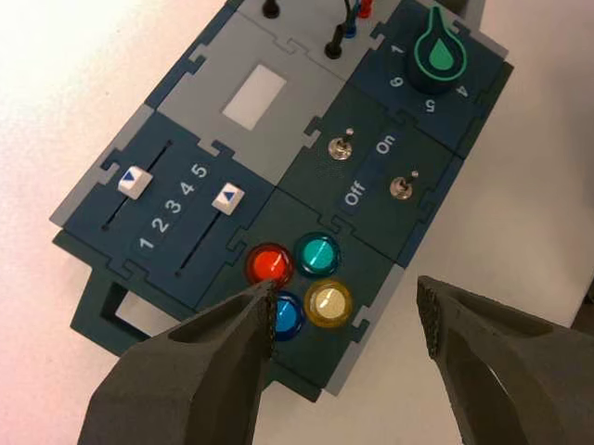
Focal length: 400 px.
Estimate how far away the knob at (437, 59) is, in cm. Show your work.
Real span ≈ 5.0 cm
Opposite edges: (422, 92), (451, 30)
Span in the image = √((451 - 422)² + (92 - 30)²) = 68 px
Depth = focal length · real span / span in the image = 400 · 5.0 / 68 = 29.4 cm
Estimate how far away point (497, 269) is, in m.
0.392
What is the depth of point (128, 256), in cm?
25.4
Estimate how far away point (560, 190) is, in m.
0.417
